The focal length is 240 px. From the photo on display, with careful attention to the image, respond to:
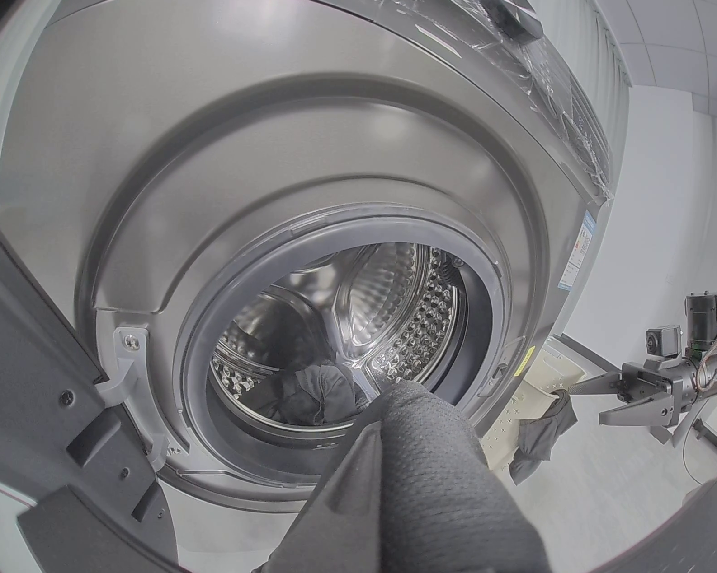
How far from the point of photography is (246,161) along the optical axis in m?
0.104

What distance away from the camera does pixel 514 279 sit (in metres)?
0.213

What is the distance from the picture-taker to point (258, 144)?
4.02 inches

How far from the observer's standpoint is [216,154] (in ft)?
0.318

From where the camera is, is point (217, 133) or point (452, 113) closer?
point (217, 133)

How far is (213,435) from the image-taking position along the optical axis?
0.154 meters

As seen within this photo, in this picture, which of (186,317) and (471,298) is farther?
(471,298)

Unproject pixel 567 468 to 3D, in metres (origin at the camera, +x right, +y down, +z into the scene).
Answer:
(0.767, 0.685, 0.512)

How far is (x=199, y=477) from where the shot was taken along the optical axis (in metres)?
0.172

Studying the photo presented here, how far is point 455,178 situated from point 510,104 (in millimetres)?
72

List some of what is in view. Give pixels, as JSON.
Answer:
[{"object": "garment", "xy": [432, 479]}]

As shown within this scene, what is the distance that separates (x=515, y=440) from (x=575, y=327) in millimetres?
2022

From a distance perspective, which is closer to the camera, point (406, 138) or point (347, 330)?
point (406, 138)

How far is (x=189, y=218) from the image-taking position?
4.11 inches

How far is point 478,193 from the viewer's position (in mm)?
157

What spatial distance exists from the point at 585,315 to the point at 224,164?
8.622 ft

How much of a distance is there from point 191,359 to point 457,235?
7.73 inches

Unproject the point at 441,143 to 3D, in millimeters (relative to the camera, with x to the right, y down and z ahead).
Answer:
(51, -92, 131)
